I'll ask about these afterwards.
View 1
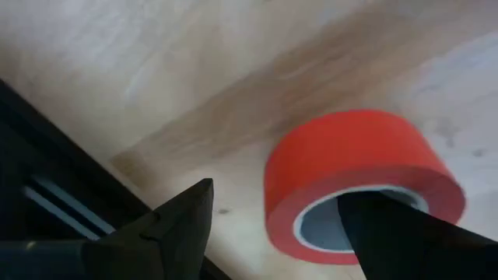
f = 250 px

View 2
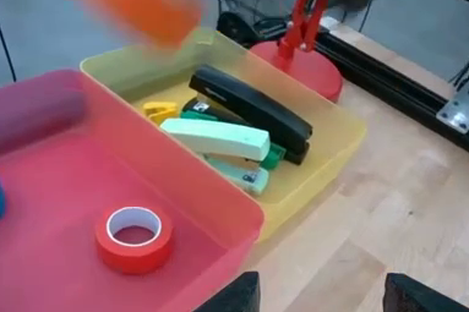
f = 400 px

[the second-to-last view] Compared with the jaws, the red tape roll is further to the right in the image.
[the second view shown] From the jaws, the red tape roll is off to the left as seen in the photo.
